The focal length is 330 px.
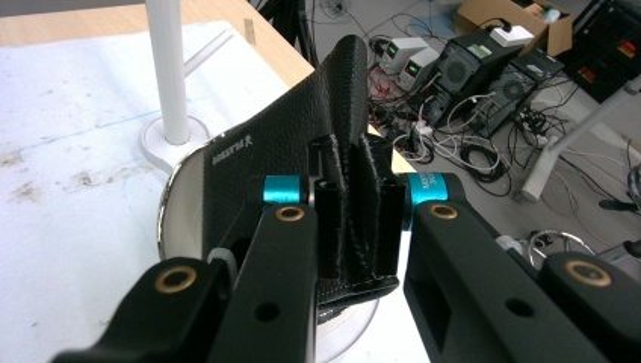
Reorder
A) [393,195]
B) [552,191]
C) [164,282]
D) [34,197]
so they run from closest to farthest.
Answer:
[164,282], [393,195], [34,197], [552,191]

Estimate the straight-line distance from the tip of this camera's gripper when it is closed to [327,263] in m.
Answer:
0.027

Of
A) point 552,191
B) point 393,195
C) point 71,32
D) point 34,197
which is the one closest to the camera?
point 393,195

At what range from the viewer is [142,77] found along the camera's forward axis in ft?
1.143

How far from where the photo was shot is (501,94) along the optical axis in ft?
4.604

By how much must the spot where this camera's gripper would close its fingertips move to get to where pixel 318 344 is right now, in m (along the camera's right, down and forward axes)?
(-0.010, 0.104, 0.110)

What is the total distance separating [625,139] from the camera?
1860 mm

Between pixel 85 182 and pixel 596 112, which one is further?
pixel 596 112

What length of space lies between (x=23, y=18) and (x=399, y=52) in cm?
147.5

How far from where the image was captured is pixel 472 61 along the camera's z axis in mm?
1251

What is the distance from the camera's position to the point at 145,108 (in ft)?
1.064

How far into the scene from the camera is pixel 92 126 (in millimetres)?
297

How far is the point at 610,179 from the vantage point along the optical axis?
63.48 inches

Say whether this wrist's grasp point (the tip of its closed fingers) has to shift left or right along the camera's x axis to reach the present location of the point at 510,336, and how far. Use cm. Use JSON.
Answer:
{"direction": "right", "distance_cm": 1.7}

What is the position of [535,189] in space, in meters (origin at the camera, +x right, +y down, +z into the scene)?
(0.871, 0.036, 1.316)

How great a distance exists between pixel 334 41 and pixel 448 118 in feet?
2.476

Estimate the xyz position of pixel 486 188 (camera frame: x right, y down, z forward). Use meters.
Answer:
(0.687, 0.030, 1.355)

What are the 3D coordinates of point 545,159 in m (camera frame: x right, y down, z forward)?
(0.998, -0.095, 1.448)

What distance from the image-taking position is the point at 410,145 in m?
1.404

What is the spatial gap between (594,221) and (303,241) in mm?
1792

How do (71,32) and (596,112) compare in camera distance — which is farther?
(596,112)

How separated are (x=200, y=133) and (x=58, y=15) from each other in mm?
261

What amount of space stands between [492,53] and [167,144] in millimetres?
1364

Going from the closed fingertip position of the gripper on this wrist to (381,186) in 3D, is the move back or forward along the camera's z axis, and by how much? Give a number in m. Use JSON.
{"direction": "back", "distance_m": 0.026}

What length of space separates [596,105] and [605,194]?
33.92 inches

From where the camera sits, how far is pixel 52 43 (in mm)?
346

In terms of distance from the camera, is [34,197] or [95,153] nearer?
[34,197]
